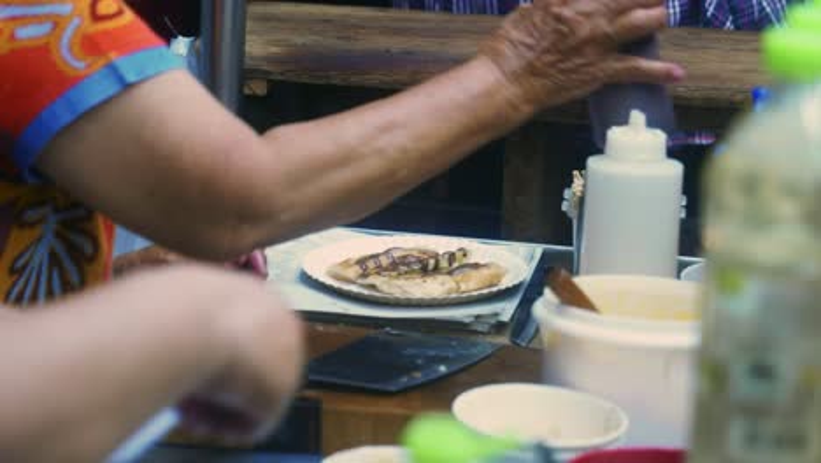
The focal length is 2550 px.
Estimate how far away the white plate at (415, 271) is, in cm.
204.7
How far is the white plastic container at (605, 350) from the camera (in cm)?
159.1
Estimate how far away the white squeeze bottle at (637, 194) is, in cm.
182.1
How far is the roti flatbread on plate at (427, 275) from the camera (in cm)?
199.9
